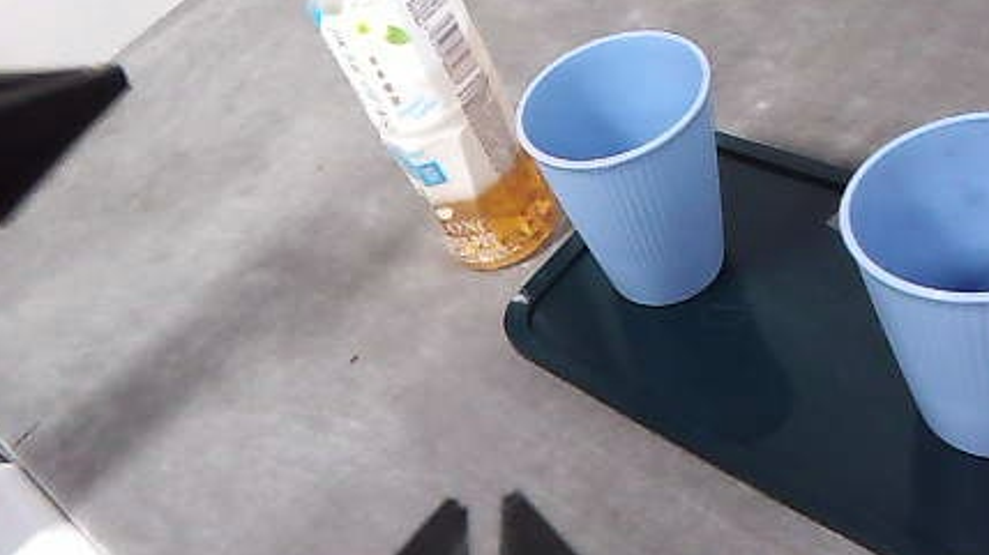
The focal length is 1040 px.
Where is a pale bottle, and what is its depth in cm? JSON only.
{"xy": [416, 81], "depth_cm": 47.9}
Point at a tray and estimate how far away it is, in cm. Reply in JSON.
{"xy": [761, 401], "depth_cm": 43.5}
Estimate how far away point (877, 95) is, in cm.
52.7
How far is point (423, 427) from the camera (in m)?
0.497
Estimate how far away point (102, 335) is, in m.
0.637
